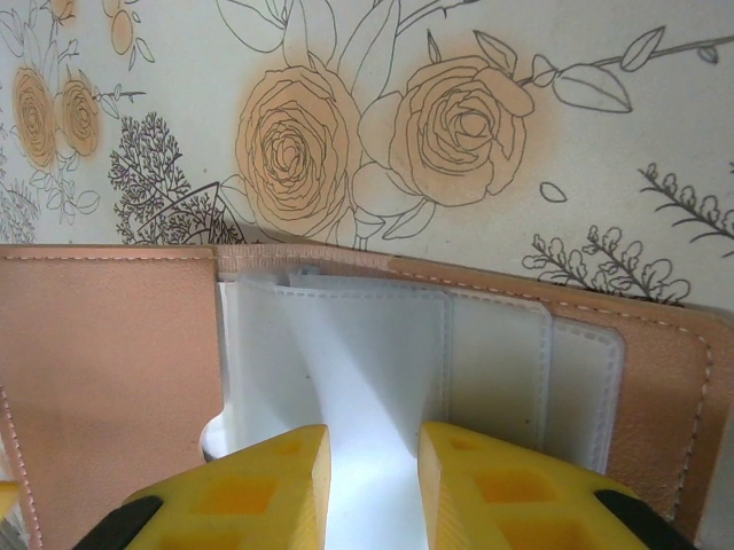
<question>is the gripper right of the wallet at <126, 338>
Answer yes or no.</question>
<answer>Yes</answer>
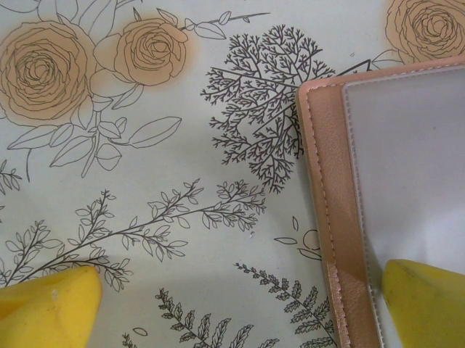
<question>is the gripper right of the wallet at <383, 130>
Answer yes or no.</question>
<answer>No</answer>
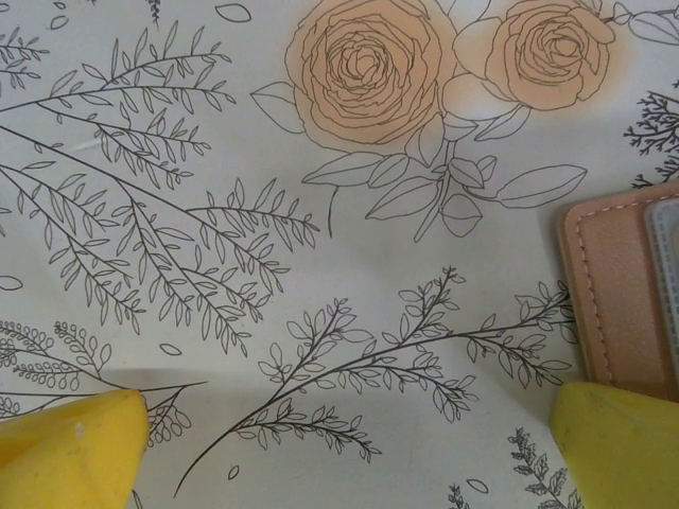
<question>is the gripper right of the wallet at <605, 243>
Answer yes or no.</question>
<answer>No</answer>
